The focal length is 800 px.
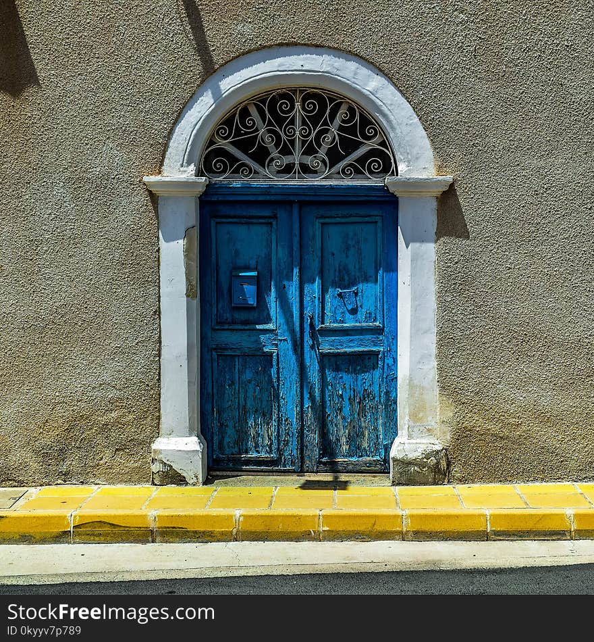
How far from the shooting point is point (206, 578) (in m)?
4.50

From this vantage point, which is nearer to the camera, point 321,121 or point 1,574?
point 1,574

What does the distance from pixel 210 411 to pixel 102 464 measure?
0.86m

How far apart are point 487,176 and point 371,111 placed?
0.94 meters

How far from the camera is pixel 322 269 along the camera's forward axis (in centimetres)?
586

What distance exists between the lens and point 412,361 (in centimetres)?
574

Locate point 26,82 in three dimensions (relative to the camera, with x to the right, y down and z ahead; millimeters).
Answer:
(-1920, -1695, 5656)

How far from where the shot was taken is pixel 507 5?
5.55 metres

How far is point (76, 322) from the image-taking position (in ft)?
18.9

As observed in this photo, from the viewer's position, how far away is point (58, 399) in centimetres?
580

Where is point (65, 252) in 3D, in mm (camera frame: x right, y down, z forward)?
(-1669, -493, 5730)

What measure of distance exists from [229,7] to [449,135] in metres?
1.79

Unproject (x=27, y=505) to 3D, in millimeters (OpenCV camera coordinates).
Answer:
(-1815, 1238, 5359)

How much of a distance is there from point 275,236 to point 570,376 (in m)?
2.35

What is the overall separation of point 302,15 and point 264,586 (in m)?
3.79

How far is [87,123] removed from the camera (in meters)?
5.67

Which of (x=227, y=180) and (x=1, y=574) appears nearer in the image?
(x=1, y=574)

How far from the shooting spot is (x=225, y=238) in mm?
5867

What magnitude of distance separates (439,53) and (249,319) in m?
2.33

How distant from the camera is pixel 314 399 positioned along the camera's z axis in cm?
593
